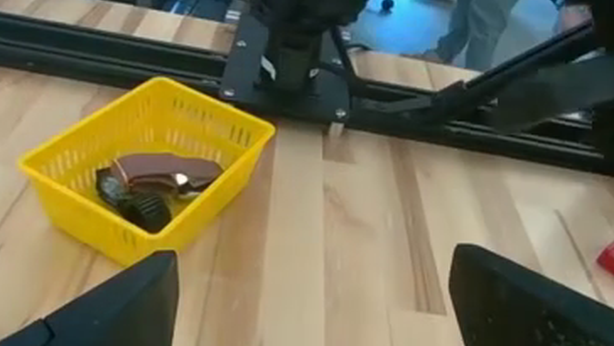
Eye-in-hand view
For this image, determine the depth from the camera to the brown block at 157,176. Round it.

38 cm

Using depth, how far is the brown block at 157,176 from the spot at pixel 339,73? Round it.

25 cm

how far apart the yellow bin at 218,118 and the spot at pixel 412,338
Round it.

22 cm

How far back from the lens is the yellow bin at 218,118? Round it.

43 cm

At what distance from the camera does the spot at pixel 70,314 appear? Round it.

7 cm

